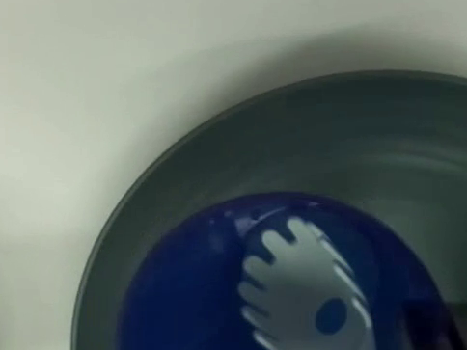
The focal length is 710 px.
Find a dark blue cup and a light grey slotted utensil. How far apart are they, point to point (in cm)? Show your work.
Dark blue cup: pixel (195, 334), depth ≈ 17.9 cm
Light grey slotted utensil: pixel (301, 305), depth ≈ 17.4 cm
Offset in the image plane ≈ 2.8 cm
Depth offset = 17.9 - 17.4 = 0.5 cm
Total distance = sqrt(offset in the image plane^2 + depth offset^2) = sqrt(2.8^2 + 0.5^2) = 2.8 cm
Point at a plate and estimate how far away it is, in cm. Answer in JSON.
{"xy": [437, 127], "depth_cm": 27.1}
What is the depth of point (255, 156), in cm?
27.4
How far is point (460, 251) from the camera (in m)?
0.299
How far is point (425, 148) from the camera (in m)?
0.279
